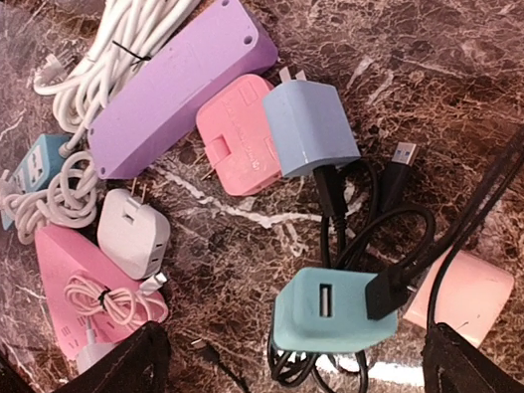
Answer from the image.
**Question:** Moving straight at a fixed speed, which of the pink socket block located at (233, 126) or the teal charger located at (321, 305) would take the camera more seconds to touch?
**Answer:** the pink socket block

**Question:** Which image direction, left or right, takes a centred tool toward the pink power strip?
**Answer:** left

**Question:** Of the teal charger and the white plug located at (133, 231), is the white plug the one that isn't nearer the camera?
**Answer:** yes

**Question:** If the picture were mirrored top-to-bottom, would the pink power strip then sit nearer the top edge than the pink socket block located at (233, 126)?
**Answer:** yes

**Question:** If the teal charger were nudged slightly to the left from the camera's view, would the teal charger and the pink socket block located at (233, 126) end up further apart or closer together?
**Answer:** closer together

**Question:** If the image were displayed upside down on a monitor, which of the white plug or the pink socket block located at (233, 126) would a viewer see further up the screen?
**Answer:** the white plug

